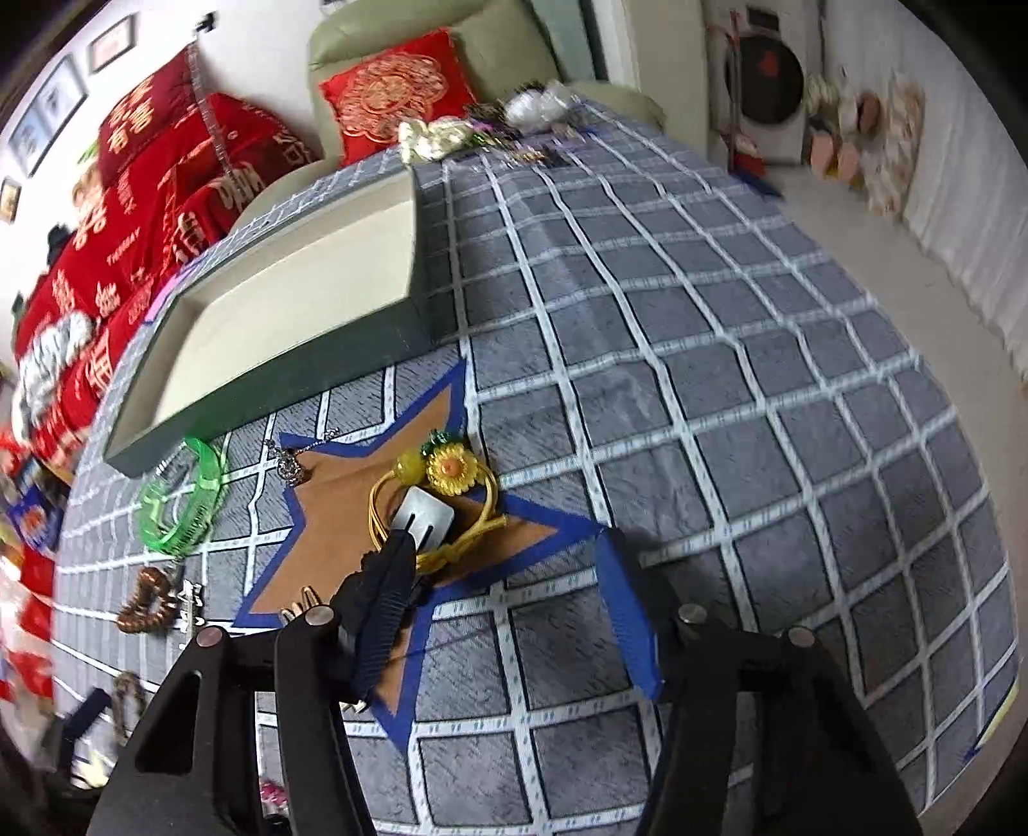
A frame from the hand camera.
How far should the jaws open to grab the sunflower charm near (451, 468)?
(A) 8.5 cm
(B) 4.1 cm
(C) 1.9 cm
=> (C)
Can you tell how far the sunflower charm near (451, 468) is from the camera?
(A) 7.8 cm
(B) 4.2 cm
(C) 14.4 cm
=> (C)
